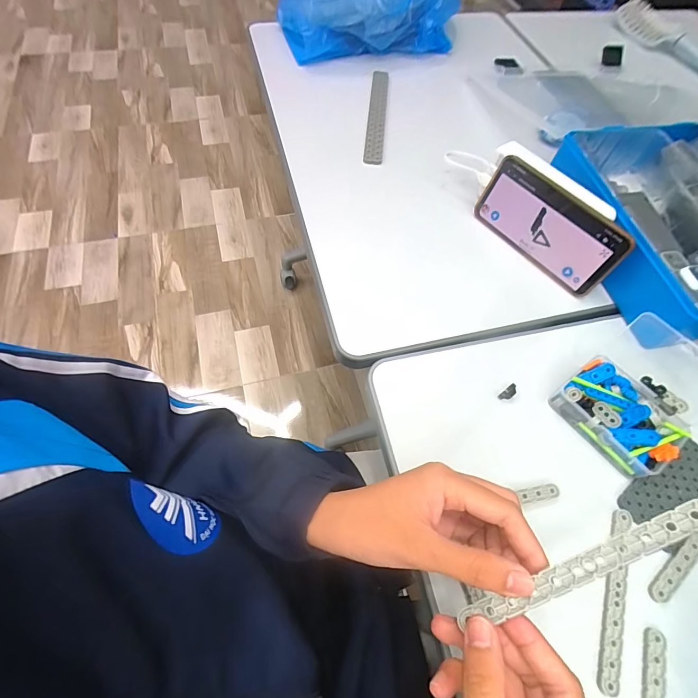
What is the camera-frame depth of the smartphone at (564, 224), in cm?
42.1
